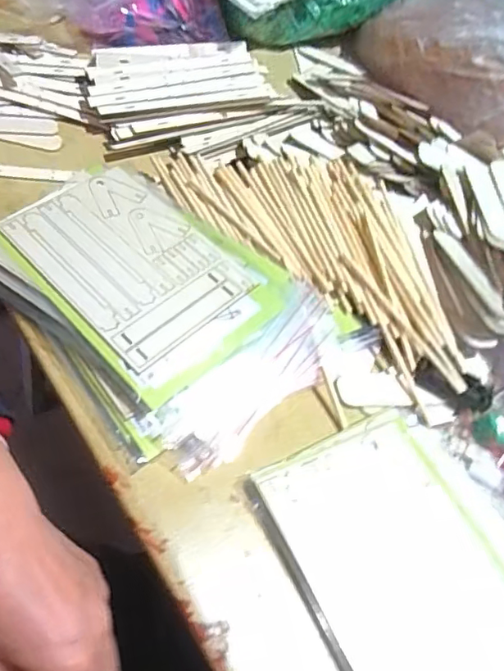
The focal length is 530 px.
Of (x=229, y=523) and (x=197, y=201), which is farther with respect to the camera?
(x=197, y=201)

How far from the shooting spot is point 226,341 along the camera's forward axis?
394 mm

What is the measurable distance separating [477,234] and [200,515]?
377 mm

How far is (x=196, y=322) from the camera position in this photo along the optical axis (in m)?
0.395

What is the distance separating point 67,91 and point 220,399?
0.406 metres

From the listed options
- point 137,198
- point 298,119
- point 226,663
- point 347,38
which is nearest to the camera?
point 226,663

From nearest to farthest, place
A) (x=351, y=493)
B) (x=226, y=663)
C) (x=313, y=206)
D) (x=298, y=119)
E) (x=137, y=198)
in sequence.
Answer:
(x=226, y=663), (x=351, y=493), (x=137, y=198), (x=313, y=206), (x=298, y=119)

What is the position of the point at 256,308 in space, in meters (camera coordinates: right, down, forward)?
(-0.001, -0.022, 0.418)

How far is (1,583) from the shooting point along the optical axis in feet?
0.838

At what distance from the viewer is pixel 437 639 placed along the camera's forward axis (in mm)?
363

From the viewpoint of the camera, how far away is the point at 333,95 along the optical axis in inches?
26.91

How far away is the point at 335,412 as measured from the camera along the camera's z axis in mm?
442

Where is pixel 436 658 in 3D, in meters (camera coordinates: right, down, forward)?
(0.107, 0.196, 0.355)

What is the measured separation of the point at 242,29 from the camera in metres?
0.675

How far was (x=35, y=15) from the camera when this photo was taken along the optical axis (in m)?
0.651

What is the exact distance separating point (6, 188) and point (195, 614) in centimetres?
39.2

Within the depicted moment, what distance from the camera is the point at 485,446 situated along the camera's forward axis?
455mm

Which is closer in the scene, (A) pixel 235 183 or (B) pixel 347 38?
(A) pixel 235 183

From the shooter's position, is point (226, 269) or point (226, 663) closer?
point (226, 663)

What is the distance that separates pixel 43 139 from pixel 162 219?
0.187m

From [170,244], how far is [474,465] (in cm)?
29.3

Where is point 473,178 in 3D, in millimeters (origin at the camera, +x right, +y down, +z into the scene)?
(220, -165, 591)

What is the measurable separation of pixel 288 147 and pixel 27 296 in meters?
0.331
